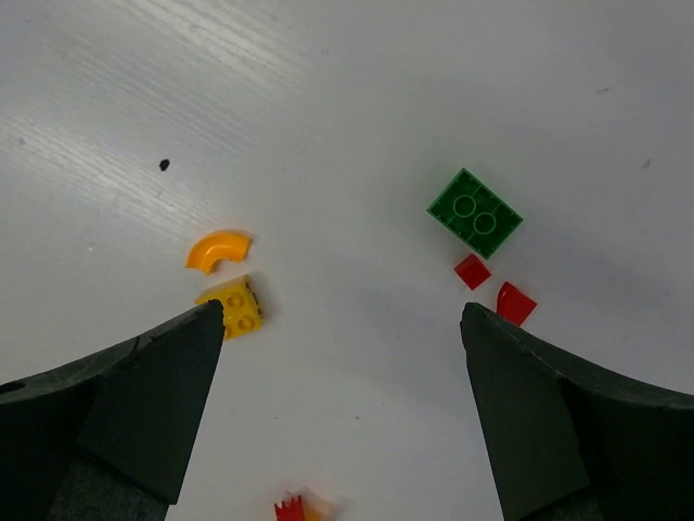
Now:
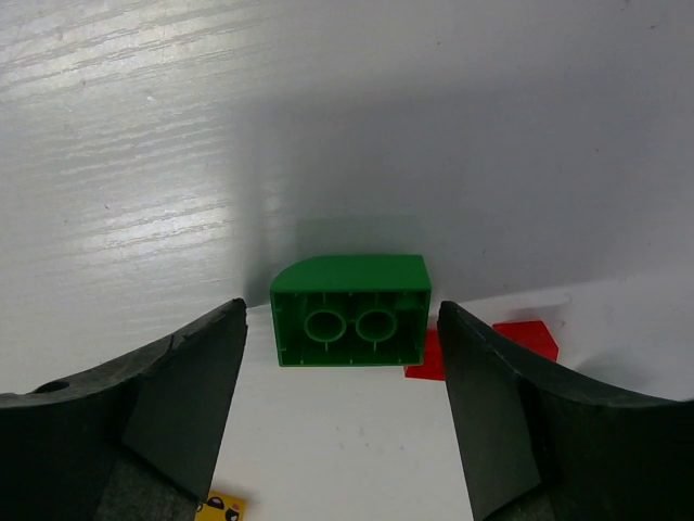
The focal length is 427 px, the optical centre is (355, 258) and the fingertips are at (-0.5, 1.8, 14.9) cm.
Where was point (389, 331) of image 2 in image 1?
[491, 228]
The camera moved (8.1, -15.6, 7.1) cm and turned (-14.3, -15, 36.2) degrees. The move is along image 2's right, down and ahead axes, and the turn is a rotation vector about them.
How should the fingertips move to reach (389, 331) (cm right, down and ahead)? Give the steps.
Match in image 1: (491, 228)
Lens distortion: small
Corrected for the turn = (491, 228) rotated by (14.3, 15, -36.2) degrees = (545, -19)
Disparity in y = -19 − 331 = -350 px
Pixels from centre = -19 − 258 = -277 px
Depth = (focal length × move down − pixels from centre × move ahead) / disparity = (427 × (-15.6) − (-277) × 7.1) / (-350) = (-6661.2 − (-1966.7)) / (-350) = -4694.5 / (-350) = 13.4 cm
Right of the camera = (x − centre x) × depth / focal length = (389 − 355) × 13.4 / 427 = 1.1 cm
Down from the camera = (y − centre y) × depth / focal length = (331 − 258) × 13.4 / 427 = 2.3 cm
Offset = (right, down, depth) − fingertips = (1.1, 2.3, 13.4) − (-0.5, 1.8, 14.9) = (1.6, 0.5, -1.5) cm
Between the fingers? yes
